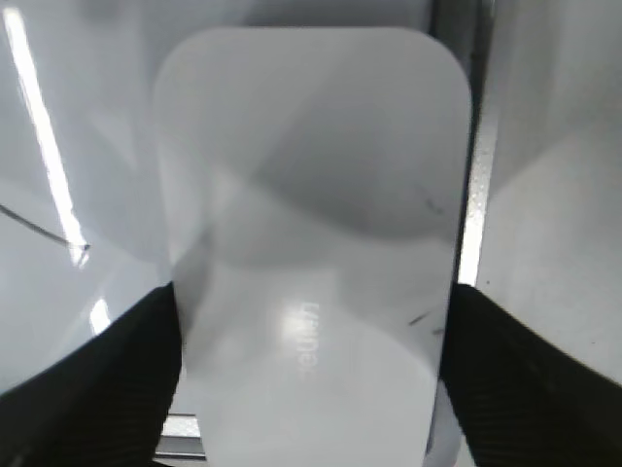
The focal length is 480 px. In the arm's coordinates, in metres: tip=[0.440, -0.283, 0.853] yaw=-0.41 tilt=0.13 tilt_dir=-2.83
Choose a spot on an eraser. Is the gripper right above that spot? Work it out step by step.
Eraser: pixel (311, 253)
Going straight down, the gripper lands at: (308, 315)
Error right in the picture ≈ 0.002 m
Error up in the picture ≈ 0.026 m
Picture right, in the arm's axes = (cos(yaw), sin(yaw)) = (cos(-0.41), sin(-0.41)) = (0.917, -0.399)
Picture up, in the arm's axes = (-sin(yaw), cos(yaw)) = (0.399, 0.917)
Move = error right · picture right + error up · picture up = 0.002 · (0.917, -0.399) + 0.026 · (0.399, 0.917) = (0.012, 0.023) m
Target = tip + move = (0.440, -0.283) + (0.012, 0.023) = (0.452, -0.260) m
Length of the move = √(0.012² + 0.023²) = 0.026 m
Lined up (within 0.02 m)? 0.026 ≥ 0.02, so no
